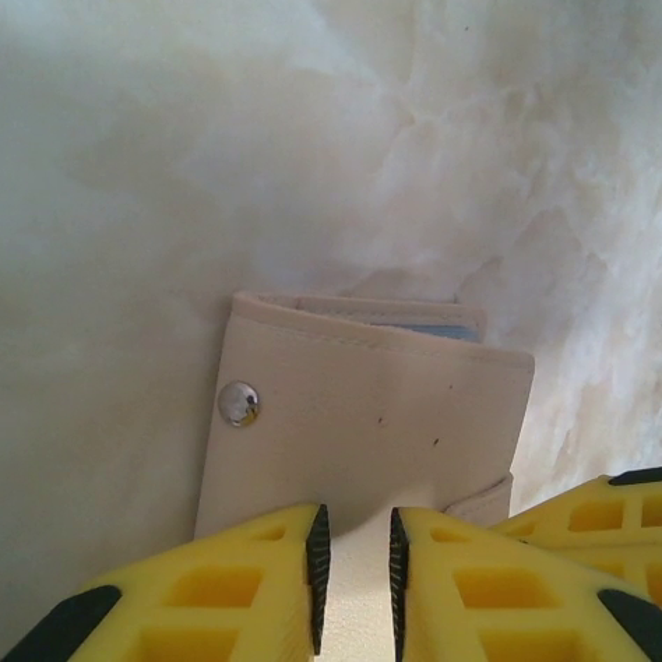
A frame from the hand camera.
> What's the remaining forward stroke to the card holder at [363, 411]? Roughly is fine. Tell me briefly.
That'd be 0.01 metres.
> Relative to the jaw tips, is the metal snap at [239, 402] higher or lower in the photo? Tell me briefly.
In the photo, the metal snap at [239, 402] appears higher than the jaw tips.
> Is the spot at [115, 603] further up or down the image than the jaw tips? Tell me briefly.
The spot at [115, 603] is further down in the image.
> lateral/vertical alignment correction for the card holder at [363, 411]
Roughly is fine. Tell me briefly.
The offset is 0.00 metres right and 0.02 metres up.
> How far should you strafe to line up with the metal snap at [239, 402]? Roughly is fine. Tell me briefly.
From here, 0.02 metres left.
